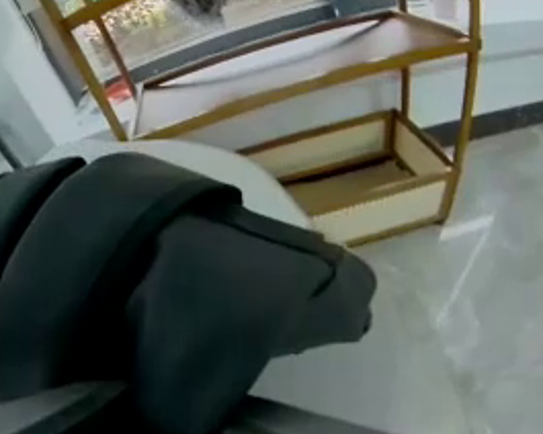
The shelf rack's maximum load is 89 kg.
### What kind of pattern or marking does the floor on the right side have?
The pale grey floor has faint, marble-like streaks with bright reflections.

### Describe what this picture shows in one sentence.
A bundle of black material lies over a round white surface, with a wood-framed shelf rack standing by a window on a shiny grey floor behind it.

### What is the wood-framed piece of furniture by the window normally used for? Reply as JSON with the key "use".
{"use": "storing or displaying items"}

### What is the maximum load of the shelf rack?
89 kg

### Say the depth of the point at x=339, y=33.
Somewhere near 700 millimetres.

